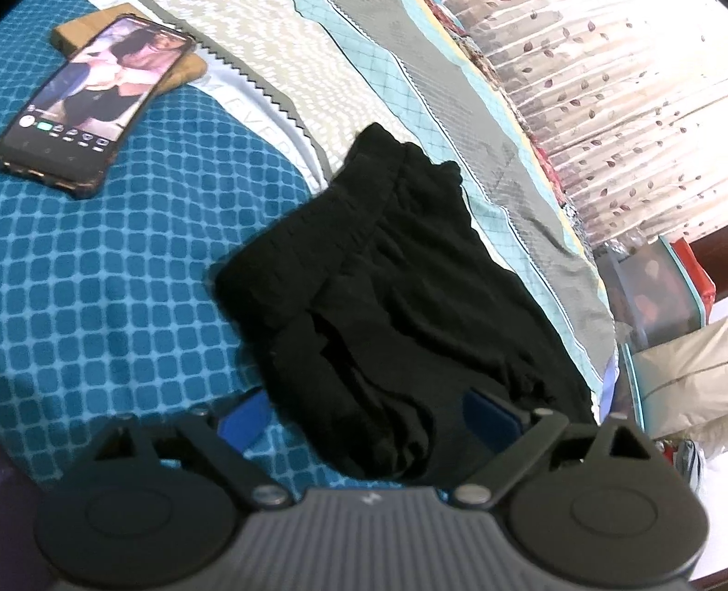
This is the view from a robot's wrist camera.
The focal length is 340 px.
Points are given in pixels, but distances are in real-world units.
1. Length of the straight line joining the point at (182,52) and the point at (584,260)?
95.1cm
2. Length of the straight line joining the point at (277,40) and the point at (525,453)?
42.8cm
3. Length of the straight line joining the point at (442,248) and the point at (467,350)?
10.5cm
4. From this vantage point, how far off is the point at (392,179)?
30.2cm
